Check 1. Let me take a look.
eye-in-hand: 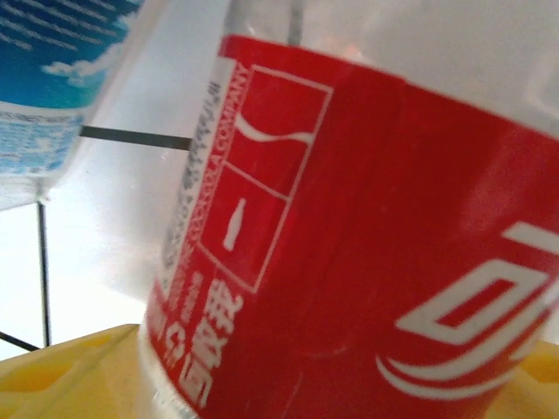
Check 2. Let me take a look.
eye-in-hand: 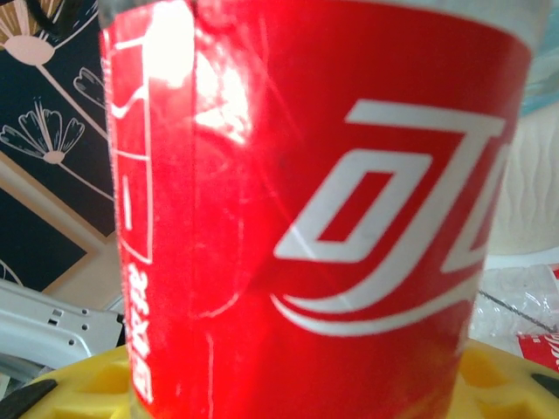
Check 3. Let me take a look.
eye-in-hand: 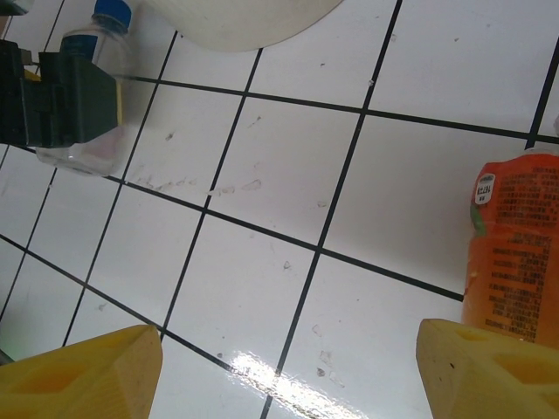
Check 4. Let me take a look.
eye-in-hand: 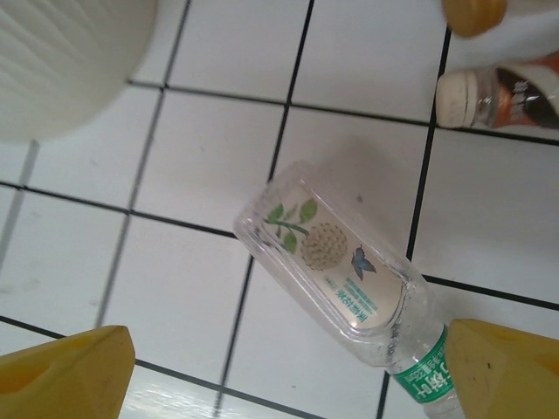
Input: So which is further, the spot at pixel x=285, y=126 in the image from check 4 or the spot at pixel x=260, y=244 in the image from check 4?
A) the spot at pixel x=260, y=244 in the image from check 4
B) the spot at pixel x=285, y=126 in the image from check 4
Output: B
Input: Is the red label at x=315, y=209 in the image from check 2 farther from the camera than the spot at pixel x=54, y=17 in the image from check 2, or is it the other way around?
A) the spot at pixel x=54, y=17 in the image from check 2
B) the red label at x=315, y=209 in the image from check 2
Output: A
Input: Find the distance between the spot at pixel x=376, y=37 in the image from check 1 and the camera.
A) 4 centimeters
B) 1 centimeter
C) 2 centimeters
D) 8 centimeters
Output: D
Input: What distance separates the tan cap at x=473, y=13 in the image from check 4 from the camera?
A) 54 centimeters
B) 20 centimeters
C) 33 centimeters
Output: B
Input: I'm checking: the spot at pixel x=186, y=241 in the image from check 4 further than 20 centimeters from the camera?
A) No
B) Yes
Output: B
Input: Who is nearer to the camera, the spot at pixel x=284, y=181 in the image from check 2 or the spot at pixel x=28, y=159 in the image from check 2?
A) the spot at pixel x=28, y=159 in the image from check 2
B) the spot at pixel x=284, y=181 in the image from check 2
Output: B
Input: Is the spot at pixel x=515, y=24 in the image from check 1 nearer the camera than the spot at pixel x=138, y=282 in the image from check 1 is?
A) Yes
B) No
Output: A
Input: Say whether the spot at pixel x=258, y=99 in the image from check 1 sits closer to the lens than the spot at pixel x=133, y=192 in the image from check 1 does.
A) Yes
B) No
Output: A
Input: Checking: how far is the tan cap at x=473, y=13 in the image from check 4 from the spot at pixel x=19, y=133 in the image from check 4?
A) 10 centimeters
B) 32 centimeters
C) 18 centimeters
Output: B
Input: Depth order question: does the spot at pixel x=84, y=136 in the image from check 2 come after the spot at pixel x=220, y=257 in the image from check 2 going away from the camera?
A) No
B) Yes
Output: B
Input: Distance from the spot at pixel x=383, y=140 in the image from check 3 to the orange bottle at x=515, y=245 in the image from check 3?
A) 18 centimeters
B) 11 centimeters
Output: B
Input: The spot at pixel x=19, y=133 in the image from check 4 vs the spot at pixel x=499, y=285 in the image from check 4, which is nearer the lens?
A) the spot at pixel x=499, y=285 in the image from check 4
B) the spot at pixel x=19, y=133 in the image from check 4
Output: A
